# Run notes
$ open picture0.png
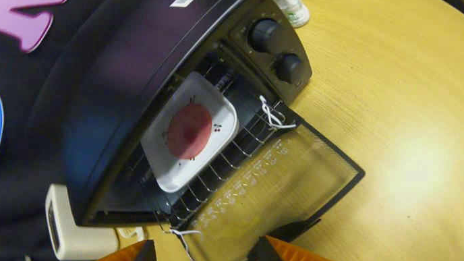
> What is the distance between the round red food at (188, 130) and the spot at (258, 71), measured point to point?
5.4 inches
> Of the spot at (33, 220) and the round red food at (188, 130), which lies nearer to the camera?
the round red food at (188, 130)
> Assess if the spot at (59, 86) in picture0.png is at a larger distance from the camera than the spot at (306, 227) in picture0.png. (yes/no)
yes
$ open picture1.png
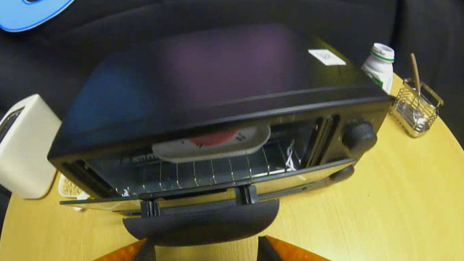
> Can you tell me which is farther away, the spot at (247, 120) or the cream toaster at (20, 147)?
the cream toaster at (20, 147)
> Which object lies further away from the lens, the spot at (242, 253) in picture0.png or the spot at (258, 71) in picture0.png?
the spot at (242, 253) in picture0.png
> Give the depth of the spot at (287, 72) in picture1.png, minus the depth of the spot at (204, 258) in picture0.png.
-4.5 inches
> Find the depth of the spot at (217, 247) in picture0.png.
11.9 inches
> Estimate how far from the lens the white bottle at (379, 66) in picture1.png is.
11.3 inches
